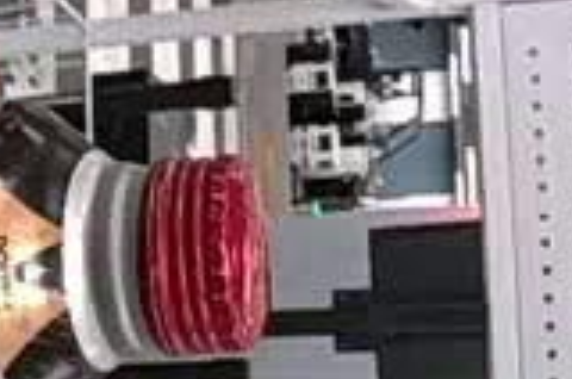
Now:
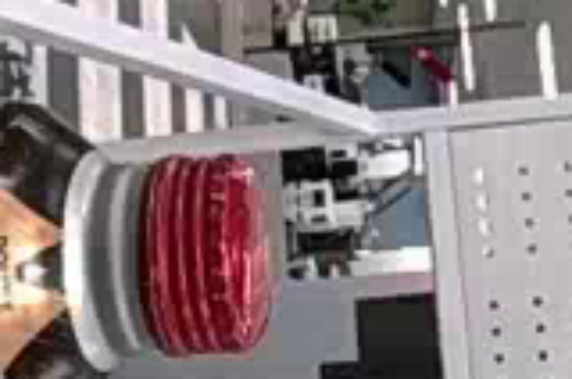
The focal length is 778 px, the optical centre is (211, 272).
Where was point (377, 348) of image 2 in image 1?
[388, 278]
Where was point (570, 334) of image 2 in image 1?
out of view
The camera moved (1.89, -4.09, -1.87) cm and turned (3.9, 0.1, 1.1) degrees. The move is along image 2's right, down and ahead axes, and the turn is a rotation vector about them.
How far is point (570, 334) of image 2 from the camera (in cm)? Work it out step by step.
Same point in image 1: out of view, so can't triangulate
Depth ≈ 45.3 cm
